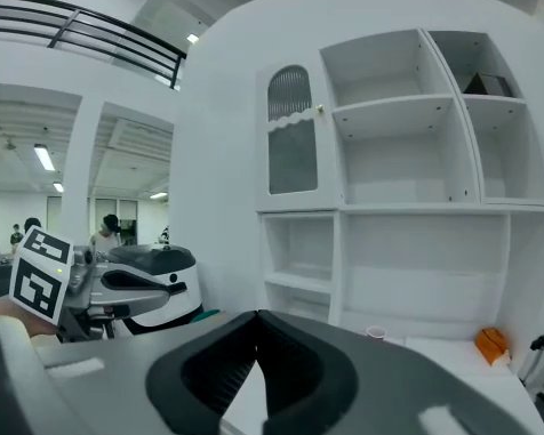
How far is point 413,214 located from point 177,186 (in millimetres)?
1762

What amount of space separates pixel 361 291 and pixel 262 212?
548 mm

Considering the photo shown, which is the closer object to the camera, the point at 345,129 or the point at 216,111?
the point at 345,129

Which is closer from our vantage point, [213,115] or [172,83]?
[213,115]

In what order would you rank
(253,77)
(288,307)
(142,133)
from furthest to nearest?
(142,133)
(253,77)
(288,307)

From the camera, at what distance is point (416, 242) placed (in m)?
0.57

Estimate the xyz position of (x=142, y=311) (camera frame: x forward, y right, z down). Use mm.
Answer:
(164, -161, 115)

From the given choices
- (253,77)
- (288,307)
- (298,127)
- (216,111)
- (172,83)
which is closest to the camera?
(298,127)

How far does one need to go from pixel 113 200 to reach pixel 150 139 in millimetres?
4304

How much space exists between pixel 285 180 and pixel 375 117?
15.33 inches

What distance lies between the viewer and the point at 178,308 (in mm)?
858

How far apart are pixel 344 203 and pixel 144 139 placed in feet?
9.34

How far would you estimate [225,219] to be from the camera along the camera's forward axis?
3.683ft

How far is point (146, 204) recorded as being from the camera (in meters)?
4.93

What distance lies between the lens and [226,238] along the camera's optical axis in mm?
1114

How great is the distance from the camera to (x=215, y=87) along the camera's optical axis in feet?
4.05

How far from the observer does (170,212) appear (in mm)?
1610

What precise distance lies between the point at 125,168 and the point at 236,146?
3.81 metres

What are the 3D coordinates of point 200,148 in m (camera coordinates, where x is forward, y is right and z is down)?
(1.312, -0.580, -0.573)

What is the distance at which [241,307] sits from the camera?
103.5 centimetres

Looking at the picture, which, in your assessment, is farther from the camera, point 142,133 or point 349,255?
point 142,133

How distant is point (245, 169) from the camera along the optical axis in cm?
102.5

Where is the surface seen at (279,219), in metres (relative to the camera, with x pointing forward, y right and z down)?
(0.749, 0.032, 0.010)
